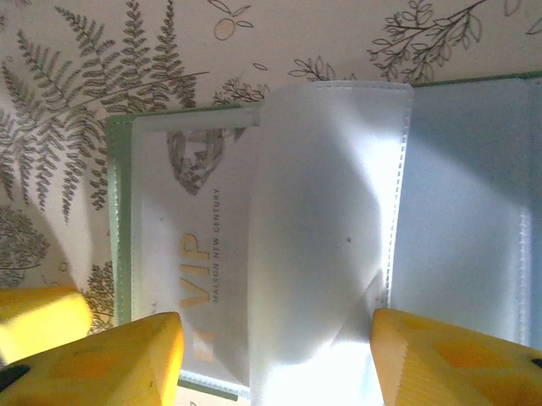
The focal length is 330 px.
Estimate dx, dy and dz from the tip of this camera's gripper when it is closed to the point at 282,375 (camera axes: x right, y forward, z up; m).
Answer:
(0.001, 0.005, -0.016)

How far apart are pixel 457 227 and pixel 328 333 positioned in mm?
47

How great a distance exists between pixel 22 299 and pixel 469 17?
183 mm

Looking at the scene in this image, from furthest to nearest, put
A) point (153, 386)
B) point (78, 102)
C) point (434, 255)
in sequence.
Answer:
point (78, 102) → point (434, 255) → point (153, 386)

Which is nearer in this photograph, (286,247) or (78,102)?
(286,247)

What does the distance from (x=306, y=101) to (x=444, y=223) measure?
5.1 cm

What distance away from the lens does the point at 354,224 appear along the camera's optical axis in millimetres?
90

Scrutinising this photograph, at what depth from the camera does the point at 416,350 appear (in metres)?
0.068

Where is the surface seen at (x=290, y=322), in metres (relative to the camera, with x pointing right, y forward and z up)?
(0.005, 0.094, -0.034)

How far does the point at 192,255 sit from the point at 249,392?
0.052 metres

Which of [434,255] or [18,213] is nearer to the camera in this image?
[434,255]

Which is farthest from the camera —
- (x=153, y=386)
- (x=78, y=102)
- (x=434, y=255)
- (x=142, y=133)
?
(x=78, y=102)

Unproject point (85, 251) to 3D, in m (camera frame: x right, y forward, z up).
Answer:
(-0.086, 0.151, -0.022)

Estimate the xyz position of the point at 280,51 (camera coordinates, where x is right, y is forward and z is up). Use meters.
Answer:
(0.002, 0.112, 0.051)

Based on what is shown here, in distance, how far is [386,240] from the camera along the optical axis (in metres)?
0.092

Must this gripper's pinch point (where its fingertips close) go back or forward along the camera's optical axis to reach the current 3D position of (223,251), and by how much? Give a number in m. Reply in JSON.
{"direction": "forward", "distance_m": 0.017}

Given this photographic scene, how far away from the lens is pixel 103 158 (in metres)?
0.145

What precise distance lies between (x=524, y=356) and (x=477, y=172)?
0.046 m

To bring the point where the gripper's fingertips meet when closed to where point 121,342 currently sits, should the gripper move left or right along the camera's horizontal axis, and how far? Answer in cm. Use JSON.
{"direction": "left", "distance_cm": 3.5}

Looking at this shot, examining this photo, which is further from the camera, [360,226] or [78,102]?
[78,102]

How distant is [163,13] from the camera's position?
0.429ft

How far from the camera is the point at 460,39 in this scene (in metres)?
0.091

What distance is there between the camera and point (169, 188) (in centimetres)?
11.7

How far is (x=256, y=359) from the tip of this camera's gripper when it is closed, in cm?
1.7

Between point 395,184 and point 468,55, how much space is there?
0.041m

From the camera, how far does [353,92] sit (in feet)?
0.288

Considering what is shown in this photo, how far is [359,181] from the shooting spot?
0.089 m
